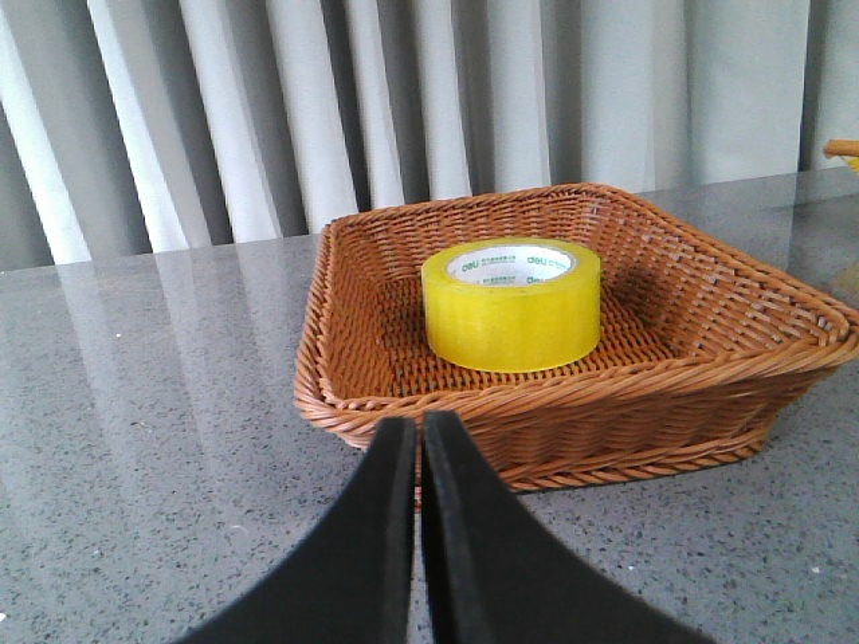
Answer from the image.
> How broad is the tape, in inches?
4.0
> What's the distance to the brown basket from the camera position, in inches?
13.8
